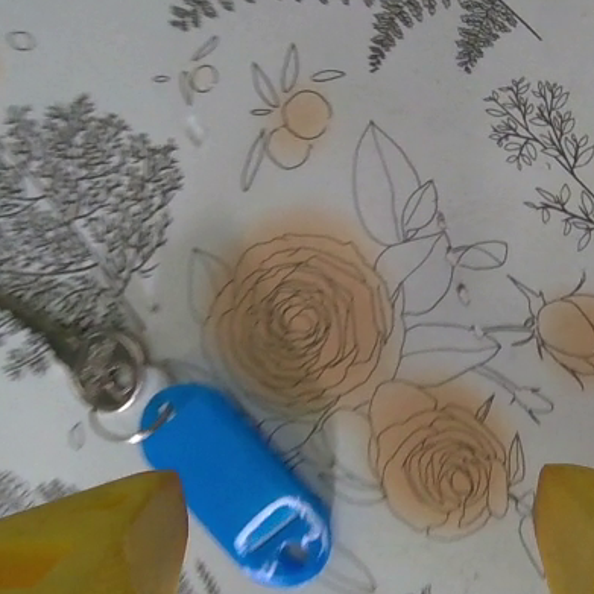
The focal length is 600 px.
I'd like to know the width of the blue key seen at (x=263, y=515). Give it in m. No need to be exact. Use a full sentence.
Side to side, the width of the blue key seen at (x=263, y=515) is about 0.02 meters.
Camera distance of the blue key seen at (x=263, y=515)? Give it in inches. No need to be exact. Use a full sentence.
In camera coordinates, the blue key seen at (x=263, y=515) has a depth of 5 inches.
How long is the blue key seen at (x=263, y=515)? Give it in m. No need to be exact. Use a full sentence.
The estimated length of the blue key seen at (x=263, y=515) is 0.05 meters.
